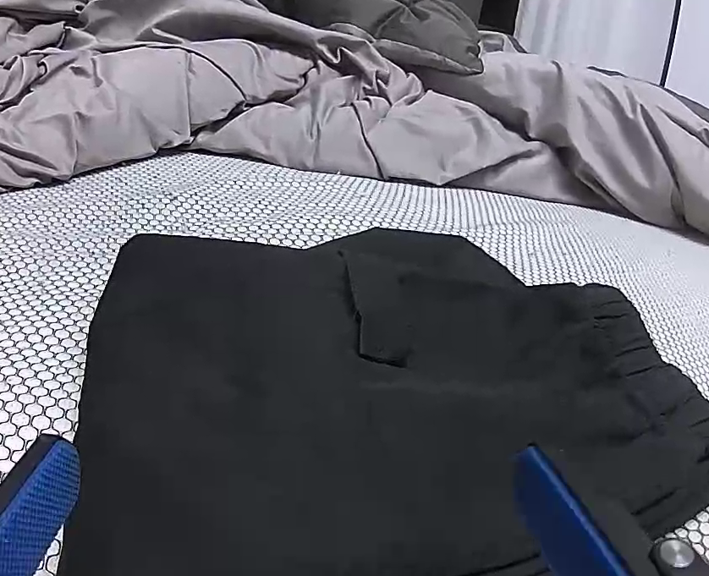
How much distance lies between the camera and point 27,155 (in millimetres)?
509

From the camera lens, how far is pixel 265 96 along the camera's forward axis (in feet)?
2.364

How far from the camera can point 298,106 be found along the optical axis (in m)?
0.723

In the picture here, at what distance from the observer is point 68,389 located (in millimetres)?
276

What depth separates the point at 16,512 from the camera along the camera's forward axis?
0.075 meters

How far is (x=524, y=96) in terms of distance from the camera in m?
0.797

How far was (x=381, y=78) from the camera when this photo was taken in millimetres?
766

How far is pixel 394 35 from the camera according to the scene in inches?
30.59
